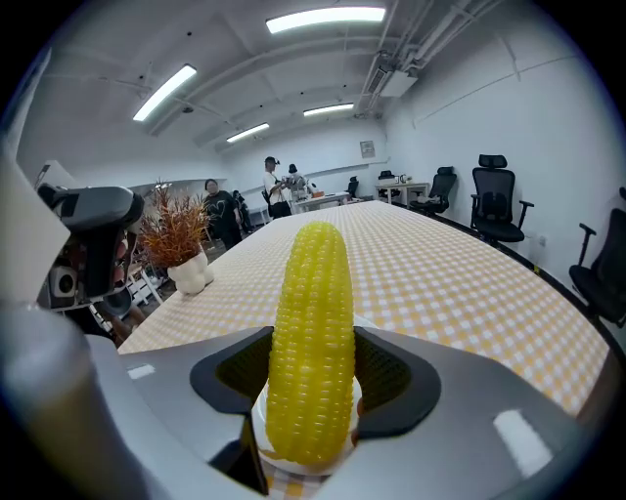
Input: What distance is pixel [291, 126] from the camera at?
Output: About 147.8 inches
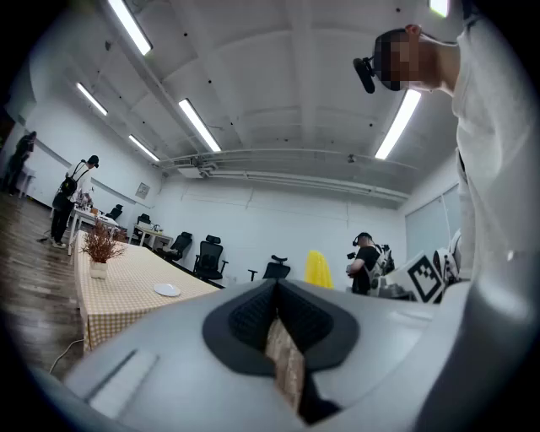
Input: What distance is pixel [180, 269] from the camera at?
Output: About 110.7 inches
